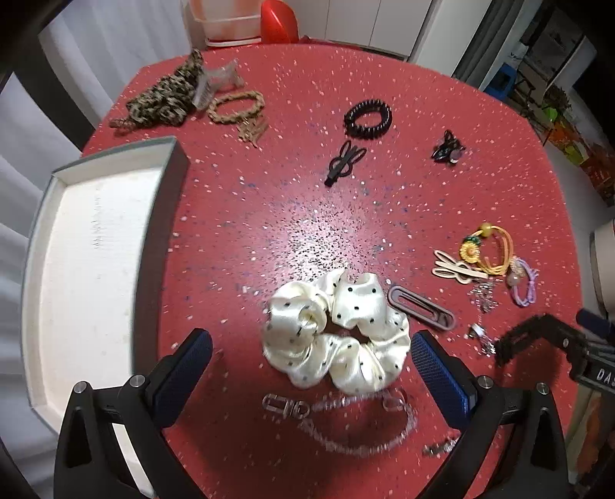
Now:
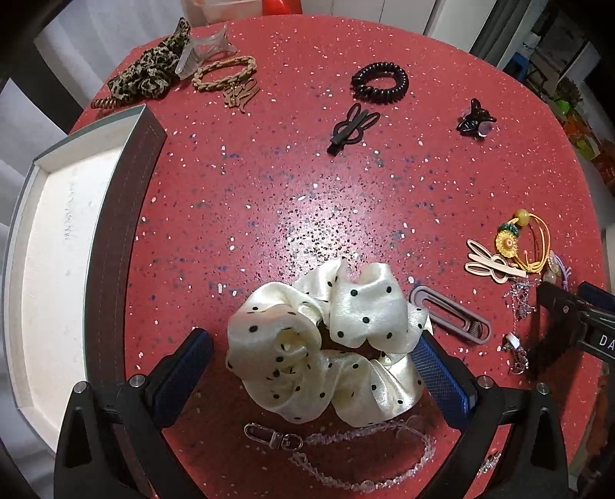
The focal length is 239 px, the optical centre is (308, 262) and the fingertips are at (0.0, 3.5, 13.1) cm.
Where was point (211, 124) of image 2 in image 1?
[229, 156]
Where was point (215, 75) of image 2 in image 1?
[228, 108]
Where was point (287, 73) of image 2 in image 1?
[290, 110]
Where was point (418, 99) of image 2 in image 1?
[399, 132]
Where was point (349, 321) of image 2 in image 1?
[345, 308]
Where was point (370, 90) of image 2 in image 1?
[359, 129]
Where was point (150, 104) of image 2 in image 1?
[171, 132]
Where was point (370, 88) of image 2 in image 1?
[359, 126]
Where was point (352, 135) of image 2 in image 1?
[343, 169]
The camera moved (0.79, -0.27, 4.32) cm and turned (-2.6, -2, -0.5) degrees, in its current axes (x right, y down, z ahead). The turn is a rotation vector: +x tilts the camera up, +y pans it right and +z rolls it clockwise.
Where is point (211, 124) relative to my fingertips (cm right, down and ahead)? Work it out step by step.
In image 1: (229, 156)
Lens distortion: too large to triangulate
Depth by eye ≈ 14.0 cm
Right of the camera ≈ -7.0 cm
Down from the camera ≈ -10.0 cm
Offset = (right, down, depth) − fingertips = (-7.0, -10.0, 14.0) − (0.0, 3.5, 13.1) = (-7.0, -13.5, 0.9) cm
Between the fingers? no
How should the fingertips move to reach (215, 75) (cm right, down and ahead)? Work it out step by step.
In image 1: (228, 108)
Lens distortion: too large to triangulate
Depth by eye ≈ 15.2 cm
Right of the camera ≈ -8.3 cm
Down from the camera ≈ -16.8 cm
Offset = (right, down, depth) − fingertips = (-8.3, -16.8, 15.2) − (0.0, 3.5, 13.1) = (-8.3, -20.3, 2.1) cm
Between the fingers? no
